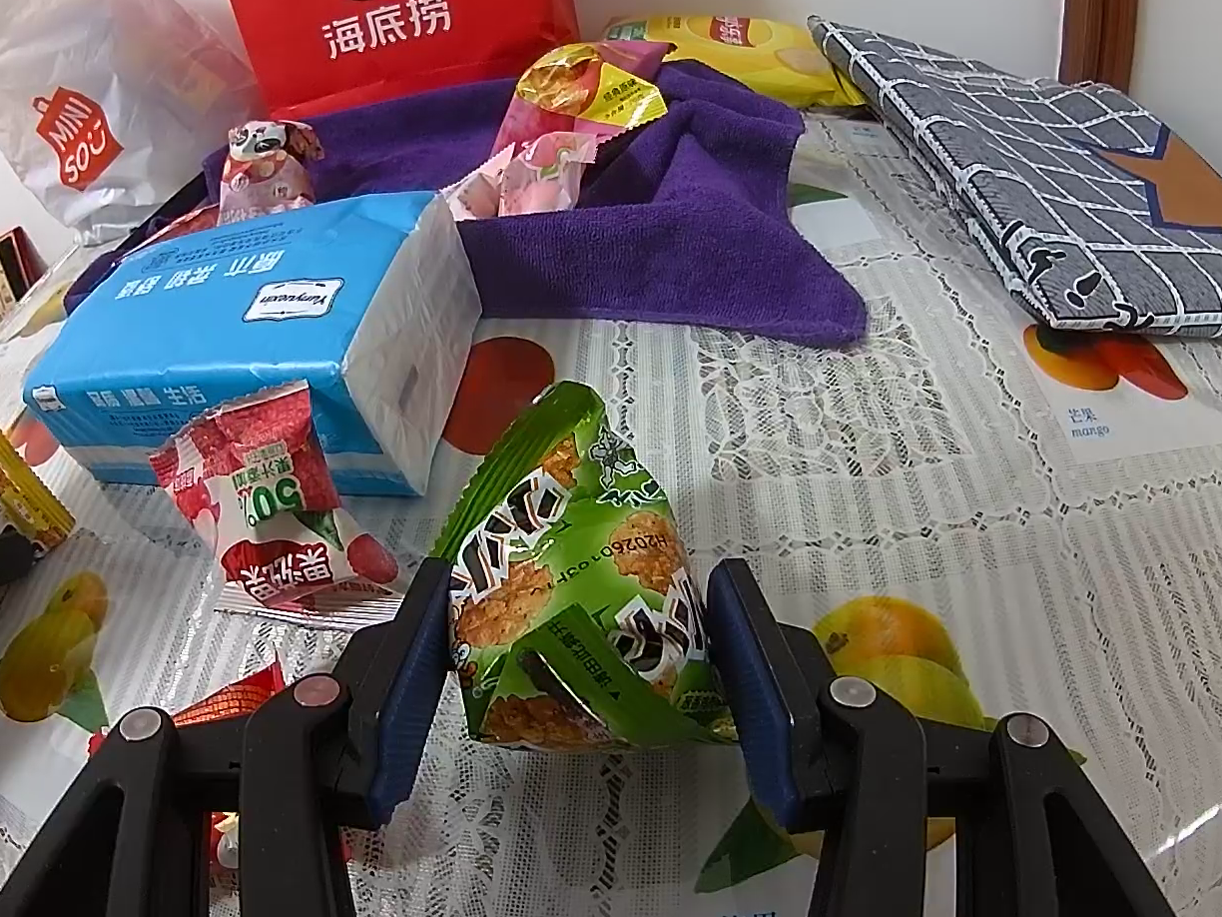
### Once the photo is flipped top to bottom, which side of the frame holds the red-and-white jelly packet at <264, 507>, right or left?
left

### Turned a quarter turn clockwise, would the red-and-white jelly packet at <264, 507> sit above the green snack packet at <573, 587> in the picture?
yes

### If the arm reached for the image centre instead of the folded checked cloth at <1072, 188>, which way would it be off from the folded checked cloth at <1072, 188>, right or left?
left

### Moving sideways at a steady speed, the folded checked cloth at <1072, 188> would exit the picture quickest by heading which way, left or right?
right

